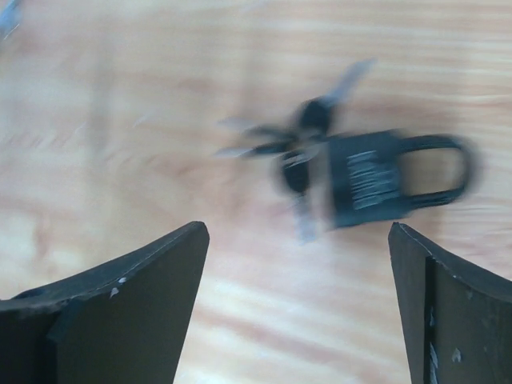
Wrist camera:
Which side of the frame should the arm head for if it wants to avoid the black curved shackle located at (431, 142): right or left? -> left
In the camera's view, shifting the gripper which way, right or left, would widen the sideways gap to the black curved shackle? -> left
